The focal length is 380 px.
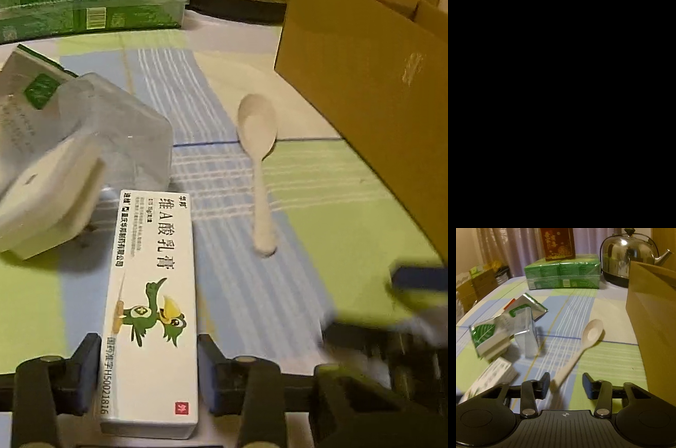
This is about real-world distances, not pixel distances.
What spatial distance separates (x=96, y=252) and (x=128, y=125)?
0.075 m

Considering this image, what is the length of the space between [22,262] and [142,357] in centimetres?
10.0

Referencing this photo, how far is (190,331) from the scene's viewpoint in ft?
0.477

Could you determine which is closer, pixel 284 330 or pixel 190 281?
pixel 190 281

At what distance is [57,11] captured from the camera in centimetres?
36.2

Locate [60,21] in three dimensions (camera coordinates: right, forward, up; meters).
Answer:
(-0.178, 0.374, 0.241)

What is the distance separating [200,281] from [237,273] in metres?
0.022

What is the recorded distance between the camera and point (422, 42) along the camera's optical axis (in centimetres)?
22.6

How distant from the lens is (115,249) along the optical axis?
16.5cm

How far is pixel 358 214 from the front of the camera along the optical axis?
270mm

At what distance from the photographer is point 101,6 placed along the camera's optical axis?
380 millimetres

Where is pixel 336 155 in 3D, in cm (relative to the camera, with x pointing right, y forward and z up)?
(9.7, 31.6, 5.8)

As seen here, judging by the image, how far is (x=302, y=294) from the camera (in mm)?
212

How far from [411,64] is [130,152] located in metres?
0.211

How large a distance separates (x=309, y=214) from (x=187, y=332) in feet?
0.471

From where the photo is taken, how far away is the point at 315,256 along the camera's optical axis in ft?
0.765

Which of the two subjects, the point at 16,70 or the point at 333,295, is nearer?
the point at 333,295

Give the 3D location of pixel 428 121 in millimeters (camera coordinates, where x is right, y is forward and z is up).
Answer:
(151, 243, 75)

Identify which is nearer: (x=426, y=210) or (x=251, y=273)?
(x=251, y=273)

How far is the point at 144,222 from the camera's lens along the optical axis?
0.180 metres

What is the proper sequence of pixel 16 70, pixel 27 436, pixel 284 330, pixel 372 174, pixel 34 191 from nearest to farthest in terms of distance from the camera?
pixel 27 436
pixel 34 191
pixel 284 330
pixel 16 70
pixel 372 174

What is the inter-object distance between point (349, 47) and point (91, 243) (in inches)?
10.34

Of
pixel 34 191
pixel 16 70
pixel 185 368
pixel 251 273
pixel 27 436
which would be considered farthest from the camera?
pixel 16 70
